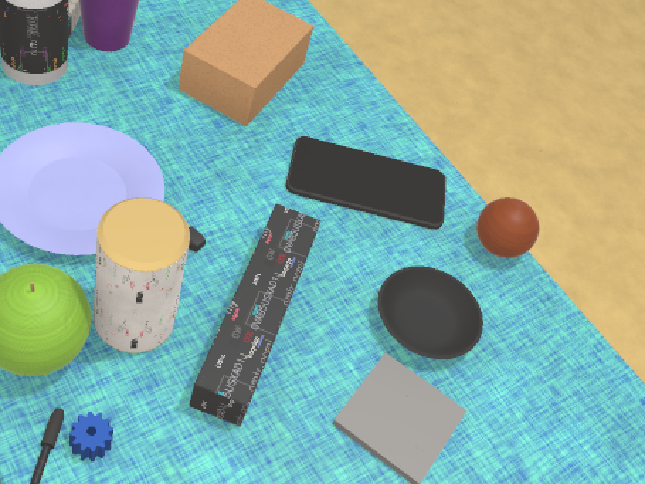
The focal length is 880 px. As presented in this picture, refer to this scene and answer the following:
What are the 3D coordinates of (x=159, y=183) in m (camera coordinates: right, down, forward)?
(-0.148, -0.053, 0.787)

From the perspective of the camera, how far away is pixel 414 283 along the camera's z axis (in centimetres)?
79.2

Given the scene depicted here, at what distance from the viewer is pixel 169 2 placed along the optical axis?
3.168ft

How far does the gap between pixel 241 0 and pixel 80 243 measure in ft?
1.091

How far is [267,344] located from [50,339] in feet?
0.544

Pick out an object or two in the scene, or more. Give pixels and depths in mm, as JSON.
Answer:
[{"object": "cup", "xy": [108, 2], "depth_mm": 836}, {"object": "box", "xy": [254, 317], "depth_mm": 699}, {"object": "bowl", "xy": [430, 312], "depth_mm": 783}]

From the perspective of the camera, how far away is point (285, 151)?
0.867 m

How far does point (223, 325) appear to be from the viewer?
27.06 inches

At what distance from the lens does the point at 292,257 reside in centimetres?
74.3

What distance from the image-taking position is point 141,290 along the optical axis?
62.3cm

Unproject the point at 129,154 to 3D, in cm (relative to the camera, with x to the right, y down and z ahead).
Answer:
(-18.0, -8.2, 80.4)

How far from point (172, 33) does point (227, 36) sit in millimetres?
96

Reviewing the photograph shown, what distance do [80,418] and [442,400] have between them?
29.0cm

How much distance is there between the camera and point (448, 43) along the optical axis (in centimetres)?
214.4

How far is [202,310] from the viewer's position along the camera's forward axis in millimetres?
735
